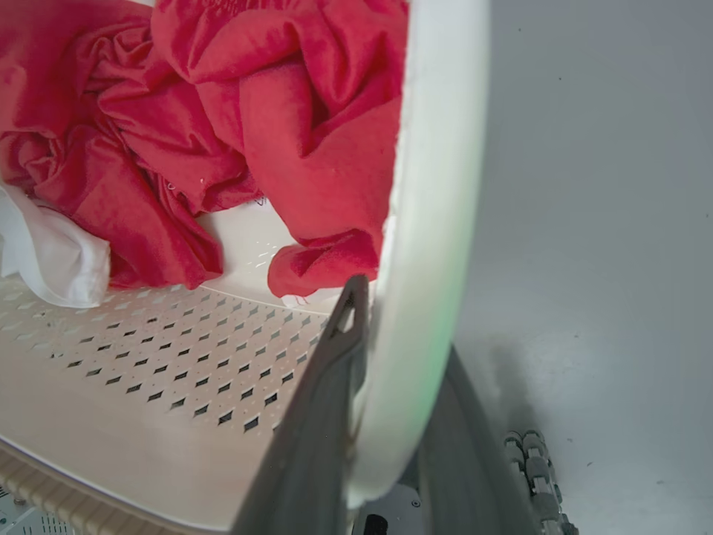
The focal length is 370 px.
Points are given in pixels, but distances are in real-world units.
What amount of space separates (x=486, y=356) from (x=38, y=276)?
1.346 feet

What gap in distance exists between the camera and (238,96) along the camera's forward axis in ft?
0.668

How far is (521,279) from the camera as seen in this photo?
0.390 metres

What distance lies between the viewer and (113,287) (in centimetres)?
25.7

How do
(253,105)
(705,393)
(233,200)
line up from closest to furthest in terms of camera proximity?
1. (253,105)
2. (233,200)
3. (705,393)

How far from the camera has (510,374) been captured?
1.379 ft

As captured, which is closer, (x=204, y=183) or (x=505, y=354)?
(x=204, y=183)

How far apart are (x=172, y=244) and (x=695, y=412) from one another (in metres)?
0.534

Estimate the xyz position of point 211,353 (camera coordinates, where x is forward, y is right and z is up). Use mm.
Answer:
(221, -86, -51)

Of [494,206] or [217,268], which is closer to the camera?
[217,268]

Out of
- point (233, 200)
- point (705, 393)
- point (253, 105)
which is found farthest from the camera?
point (705, 393)

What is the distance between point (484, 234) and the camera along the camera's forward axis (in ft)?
1.297

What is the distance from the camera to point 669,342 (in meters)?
0.357

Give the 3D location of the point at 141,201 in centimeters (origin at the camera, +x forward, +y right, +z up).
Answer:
(25.4, -14.6, 4.5)

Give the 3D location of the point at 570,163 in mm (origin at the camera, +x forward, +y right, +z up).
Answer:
(353, 215, 106)

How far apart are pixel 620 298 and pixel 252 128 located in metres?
0.384

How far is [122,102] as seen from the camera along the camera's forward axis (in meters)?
0.237

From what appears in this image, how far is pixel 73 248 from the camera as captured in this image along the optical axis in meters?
0.236

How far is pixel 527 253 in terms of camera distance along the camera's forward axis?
1.252 feet

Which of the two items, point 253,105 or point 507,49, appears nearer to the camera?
point 253,105

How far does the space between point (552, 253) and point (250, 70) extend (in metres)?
0.331

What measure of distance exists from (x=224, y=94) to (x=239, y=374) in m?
0.156

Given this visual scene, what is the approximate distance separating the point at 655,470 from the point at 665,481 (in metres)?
0.019
